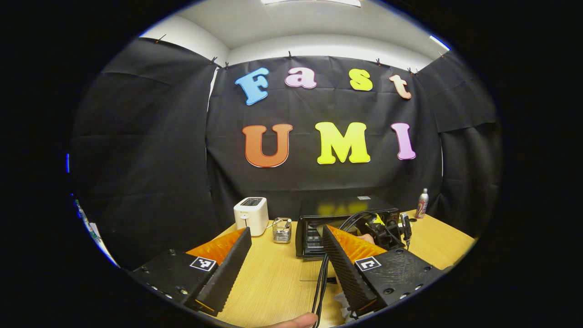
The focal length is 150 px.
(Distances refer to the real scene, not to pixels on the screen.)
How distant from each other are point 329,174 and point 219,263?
2.450 ft

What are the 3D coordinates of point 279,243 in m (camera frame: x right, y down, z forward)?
(-0.036, 0.325, 0.480)

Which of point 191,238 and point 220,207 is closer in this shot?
point 191,238

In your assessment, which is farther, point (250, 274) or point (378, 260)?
point (250, 274)

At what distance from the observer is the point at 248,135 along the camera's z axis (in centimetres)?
82.2

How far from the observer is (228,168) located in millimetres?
816

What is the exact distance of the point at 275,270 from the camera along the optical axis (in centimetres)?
32.2

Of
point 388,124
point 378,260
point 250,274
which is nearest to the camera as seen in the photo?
point 378,260

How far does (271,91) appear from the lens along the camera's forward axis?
83.4 centimetres

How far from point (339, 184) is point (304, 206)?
0.37 metres

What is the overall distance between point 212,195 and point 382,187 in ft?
3.38

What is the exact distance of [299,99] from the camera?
0.82 meters

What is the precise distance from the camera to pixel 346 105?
80.1cm

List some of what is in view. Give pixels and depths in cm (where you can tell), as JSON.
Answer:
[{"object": "bottle", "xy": [423, 203]}, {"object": "small wire rack", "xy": [282, 229]}, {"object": "cable", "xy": [320, 282]}, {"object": "toaster", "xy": [250, 215], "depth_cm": 51.3}]

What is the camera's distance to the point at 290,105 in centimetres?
82.6

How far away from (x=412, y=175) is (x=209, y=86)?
154.2cm

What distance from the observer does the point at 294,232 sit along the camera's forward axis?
57.0 cm

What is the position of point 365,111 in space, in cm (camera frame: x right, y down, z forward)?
(49.3, -40.7, 79.0)
